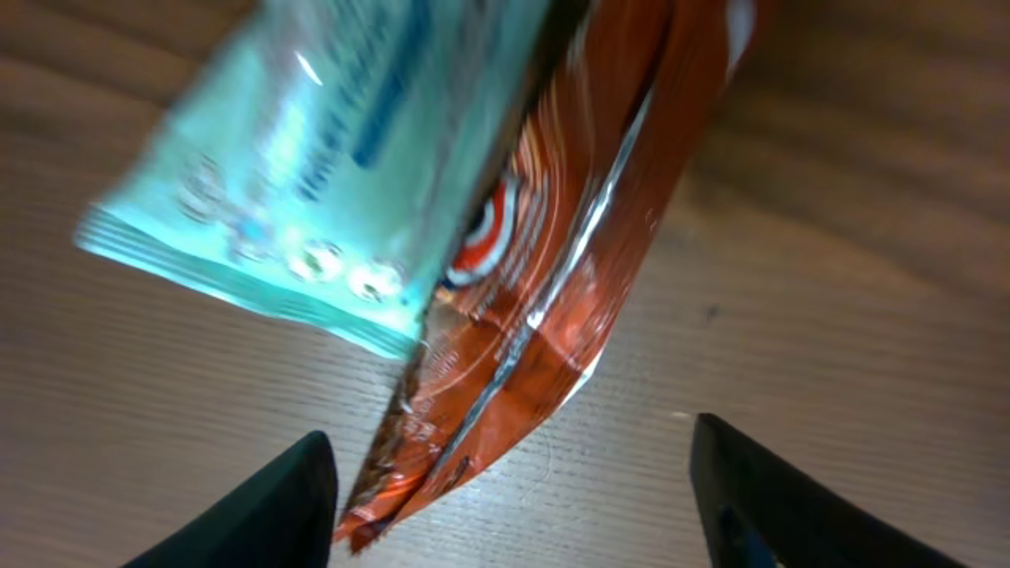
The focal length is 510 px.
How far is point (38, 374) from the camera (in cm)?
17.4
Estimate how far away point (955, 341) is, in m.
0.15
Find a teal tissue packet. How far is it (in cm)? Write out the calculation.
Location: (289, 204)
Edges: (200, 82), (477, 183)
Apparent size = √((477 - 200)² + (183 - 82)²) = 295 px
True size ≈ 6.4 cm
Distance = focal length · true size / apparent size = 510 · 6.4 / 295 = 11.1 cm
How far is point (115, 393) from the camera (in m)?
0.17
